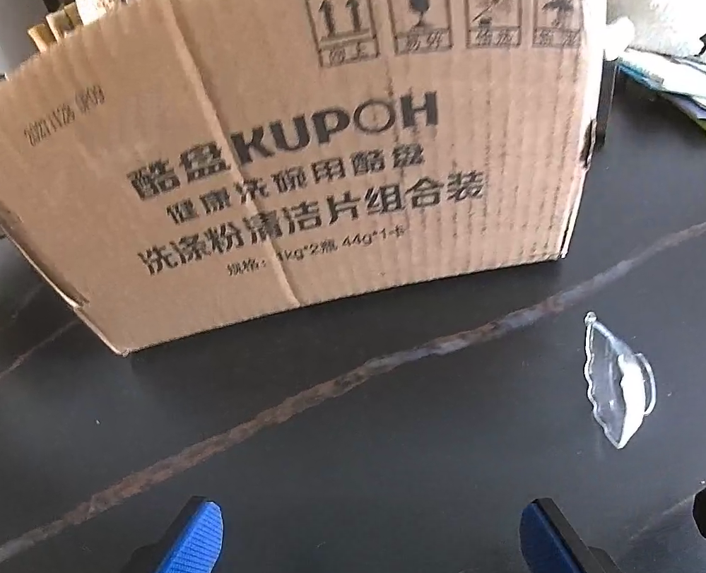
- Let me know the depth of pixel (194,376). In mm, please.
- about 196mm
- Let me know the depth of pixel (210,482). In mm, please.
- about 159mm
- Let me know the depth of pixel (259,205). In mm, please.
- about 154mm
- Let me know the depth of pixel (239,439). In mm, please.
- about 169mm
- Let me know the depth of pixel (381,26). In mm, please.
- about 110mm
